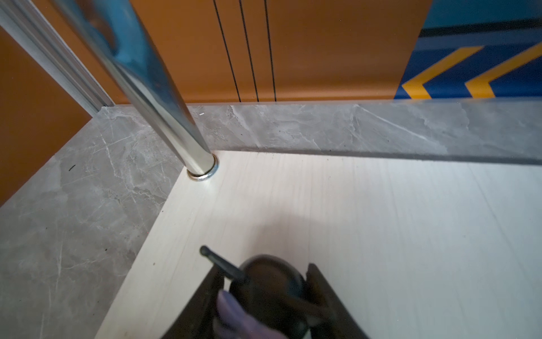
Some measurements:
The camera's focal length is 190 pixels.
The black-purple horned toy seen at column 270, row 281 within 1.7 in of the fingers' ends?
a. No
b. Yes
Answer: b
